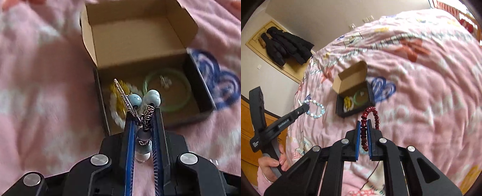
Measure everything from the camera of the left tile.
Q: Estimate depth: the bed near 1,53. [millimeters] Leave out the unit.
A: 343
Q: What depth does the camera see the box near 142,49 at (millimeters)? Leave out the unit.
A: 329
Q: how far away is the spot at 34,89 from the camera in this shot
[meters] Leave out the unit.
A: 0.320
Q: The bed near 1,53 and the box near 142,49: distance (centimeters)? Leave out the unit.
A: 25.1
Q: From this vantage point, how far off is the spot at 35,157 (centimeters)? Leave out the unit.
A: 28.2
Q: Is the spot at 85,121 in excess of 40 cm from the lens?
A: no
